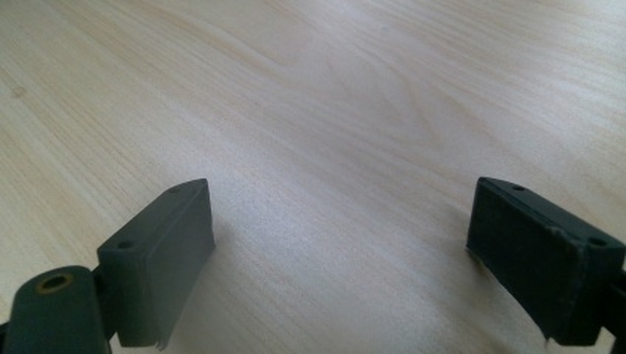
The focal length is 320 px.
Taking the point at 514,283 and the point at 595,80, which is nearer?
the point at 514,283

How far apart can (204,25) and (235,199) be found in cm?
9.4

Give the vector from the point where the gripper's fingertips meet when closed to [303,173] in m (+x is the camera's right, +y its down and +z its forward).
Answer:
(-0.012, -0.008, 0.001)

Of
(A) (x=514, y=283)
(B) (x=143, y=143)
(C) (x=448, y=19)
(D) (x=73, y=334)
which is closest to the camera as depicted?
(D) (x=73, y=334)

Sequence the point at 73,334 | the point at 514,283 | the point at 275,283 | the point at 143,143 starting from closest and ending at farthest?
the point at 73,334 → the point at 514,283 → the point at 275,283 → the point at 143,143

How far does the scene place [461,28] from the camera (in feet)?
0.490

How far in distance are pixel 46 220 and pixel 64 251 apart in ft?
0.047

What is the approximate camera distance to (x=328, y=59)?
140 mm

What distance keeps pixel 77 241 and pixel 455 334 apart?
0.390 feet

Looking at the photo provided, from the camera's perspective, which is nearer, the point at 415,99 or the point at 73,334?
the point at 73,334

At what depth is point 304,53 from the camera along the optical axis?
0.142 metres

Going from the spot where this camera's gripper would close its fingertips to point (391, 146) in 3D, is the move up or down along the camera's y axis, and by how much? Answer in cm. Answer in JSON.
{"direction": "up", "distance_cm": 1.8}

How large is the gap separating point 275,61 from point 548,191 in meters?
0.116

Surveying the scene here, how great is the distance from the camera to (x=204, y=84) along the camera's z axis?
0.440ft

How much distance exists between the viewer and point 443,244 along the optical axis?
0.102 m

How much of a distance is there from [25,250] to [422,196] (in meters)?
0.130

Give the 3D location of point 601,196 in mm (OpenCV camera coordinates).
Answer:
(99, 7, 109)

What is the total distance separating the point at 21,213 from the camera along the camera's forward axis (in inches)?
4.23

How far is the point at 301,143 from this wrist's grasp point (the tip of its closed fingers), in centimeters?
2.4

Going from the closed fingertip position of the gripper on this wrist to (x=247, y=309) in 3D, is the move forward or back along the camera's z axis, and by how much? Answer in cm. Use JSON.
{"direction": "back", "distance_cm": 1.9}

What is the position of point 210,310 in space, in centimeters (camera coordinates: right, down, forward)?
(-3.0, 3.9, 9.3)

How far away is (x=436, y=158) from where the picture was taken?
0.116 metres

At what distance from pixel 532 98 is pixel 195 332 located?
149 mm

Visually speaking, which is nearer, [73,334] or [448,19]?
[73,334]

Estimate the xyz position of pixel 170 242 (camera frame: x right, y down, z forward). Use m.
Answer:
(-0.028, 0.013, 0.062)

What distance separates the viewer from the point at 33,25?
6.02 inches

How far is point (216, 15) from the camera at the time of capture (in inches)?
6.13
